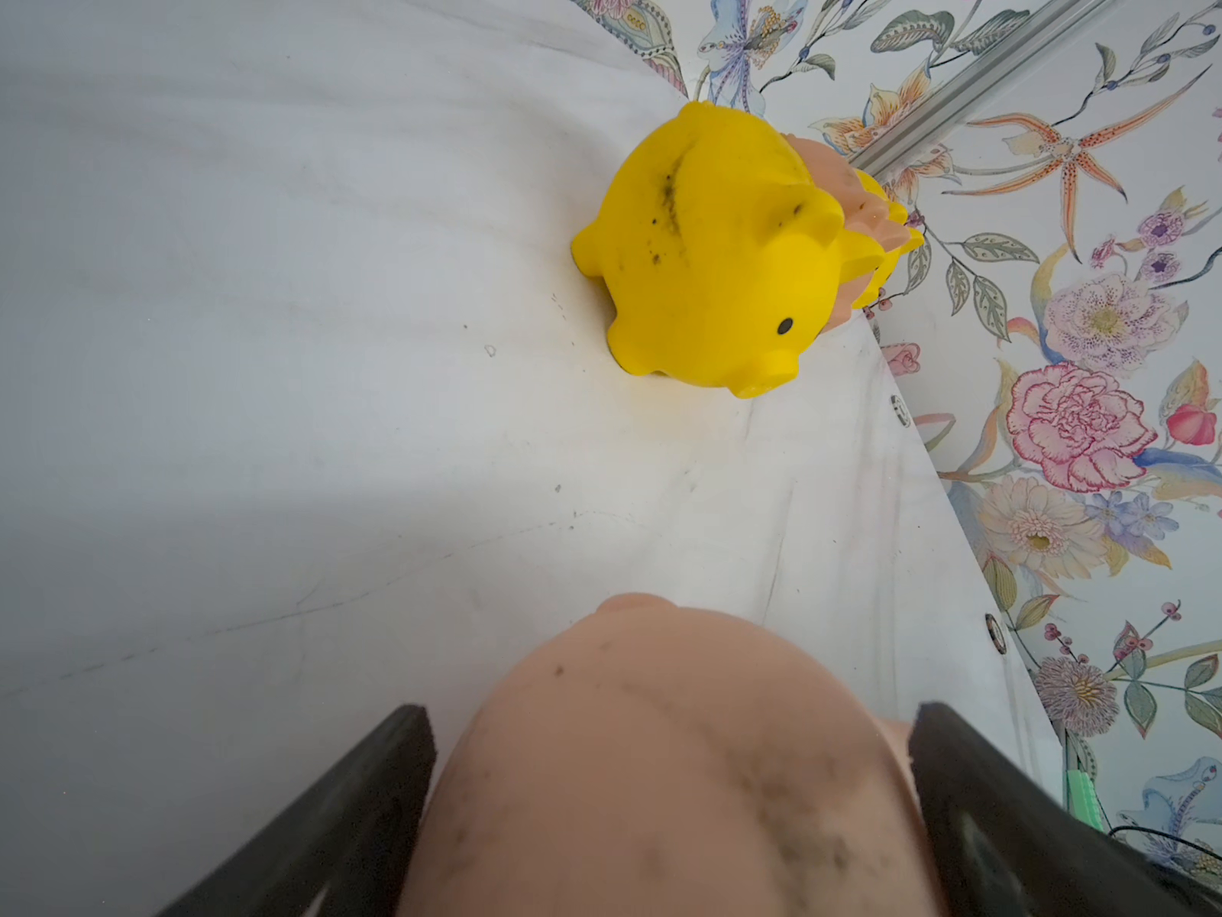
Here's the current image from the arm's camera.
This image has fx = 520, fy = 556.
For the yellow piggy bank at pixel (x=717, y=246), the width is 10cm.
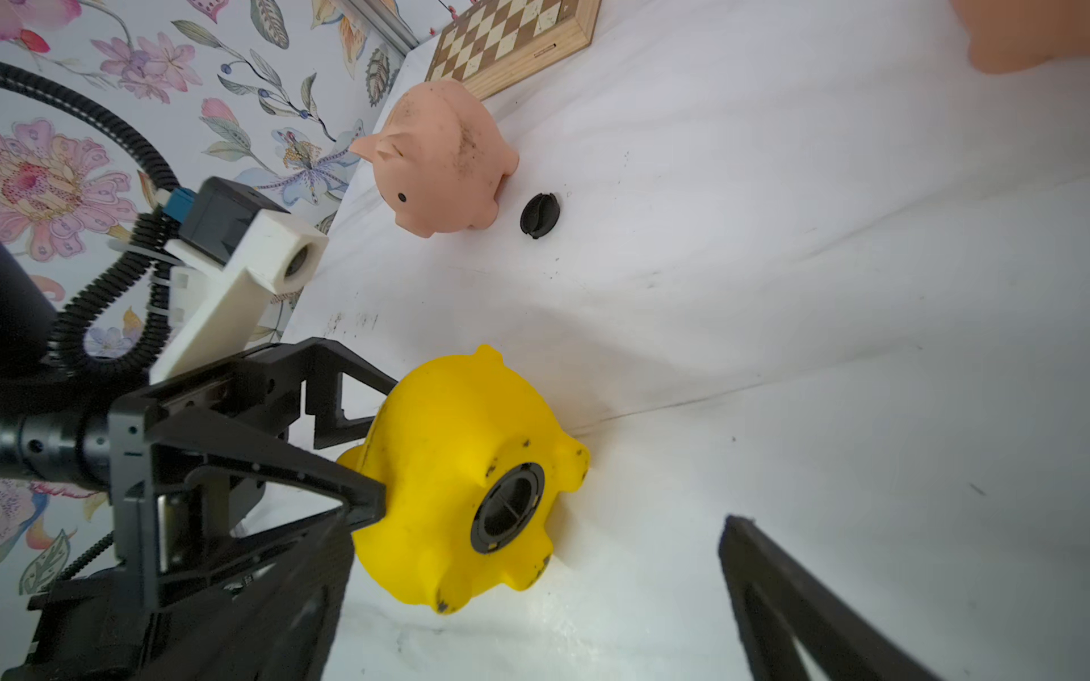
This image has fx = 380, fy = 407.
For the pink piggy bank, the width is 11cm.
